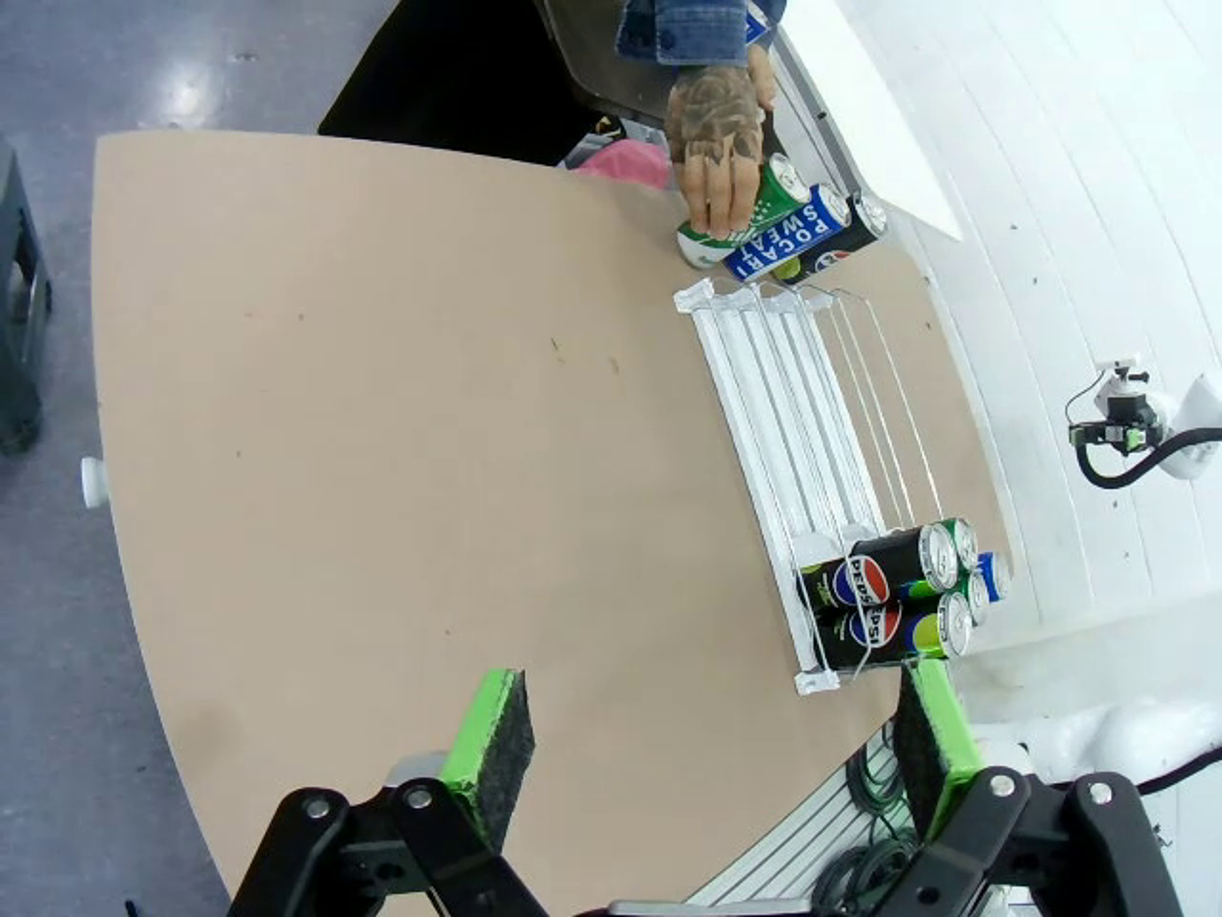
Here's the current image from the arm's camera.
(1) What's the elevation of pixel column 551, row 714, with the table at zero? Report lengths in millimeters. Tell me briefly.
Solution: Relative to the table, the height of pixel column 551, row 714 is 0 mm.
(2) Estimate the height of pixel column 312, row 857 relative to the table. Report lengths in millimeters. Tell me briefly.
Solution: Pixel column 312, row 857 is 272 mm above the table.
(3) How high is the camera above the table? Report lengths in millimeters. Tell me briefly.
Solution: The camera is 373 mm above the table.
